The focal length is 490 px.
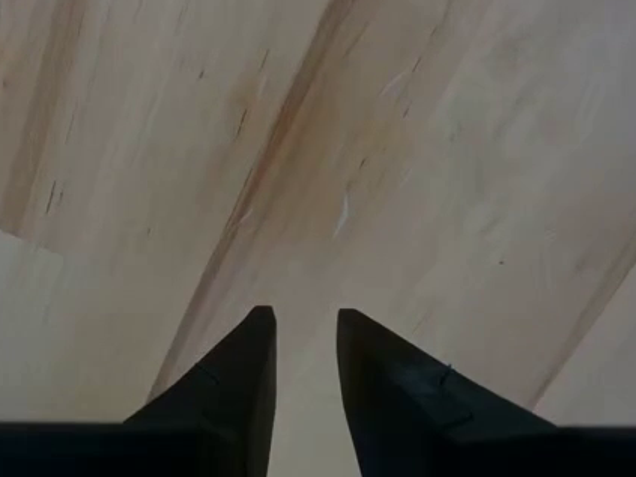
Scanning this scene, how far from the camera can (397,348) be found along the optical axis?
0.086 metres

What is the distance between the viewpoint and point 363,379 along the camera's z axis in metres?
0.088

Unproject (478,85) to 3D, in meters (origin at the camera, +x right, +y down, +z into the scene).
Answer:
(0.051, -0.049, 0.163)

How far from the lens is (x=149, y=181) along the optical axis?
0.158 metres

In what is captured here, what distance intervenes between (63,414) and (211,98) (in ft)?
0.429

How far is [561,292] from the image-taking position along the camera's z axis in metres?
0.184

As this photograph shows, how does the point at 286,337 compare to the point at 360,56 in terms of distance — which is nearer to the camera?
the point at 360,56

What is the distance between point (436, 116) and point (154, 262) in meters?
0.107

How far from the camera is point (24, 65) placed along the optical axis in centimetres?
14.5

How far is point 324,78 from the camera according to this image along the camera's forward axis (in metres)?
0.157

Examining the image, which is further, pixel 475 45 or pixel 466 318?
pixel 466 318

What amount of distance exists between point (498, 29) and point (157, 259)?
13.4 centimetres

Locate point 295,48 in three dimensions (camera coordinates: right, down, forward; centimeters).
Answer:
(-0.7, -5.9, 15.3)

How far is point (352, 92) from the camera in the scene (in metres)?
0.159

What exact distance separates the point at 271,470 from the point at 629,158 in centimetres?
17.2

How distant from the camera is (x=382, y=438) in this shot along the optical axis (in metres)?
0.079

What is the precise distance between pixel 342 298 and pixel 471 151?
6.6 cm

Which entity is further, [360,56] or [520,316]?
[520,316]

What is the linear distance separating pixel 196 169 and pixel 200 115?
1.7 centimetres

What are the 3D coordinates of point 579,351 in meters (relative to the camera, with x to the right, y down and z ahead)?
(0.098, 0.043, 0.191)

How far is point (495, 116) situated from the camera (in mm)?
166
